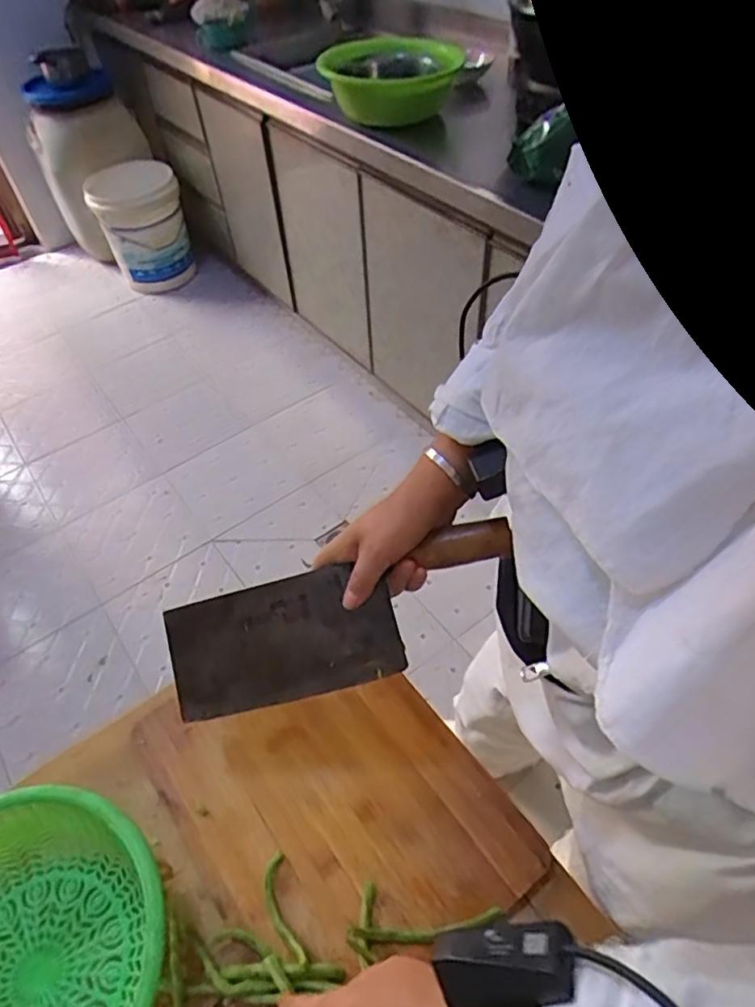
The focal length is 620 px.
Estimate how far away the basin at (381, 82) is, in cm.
128.5
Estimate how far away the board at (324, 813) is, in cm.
53.6
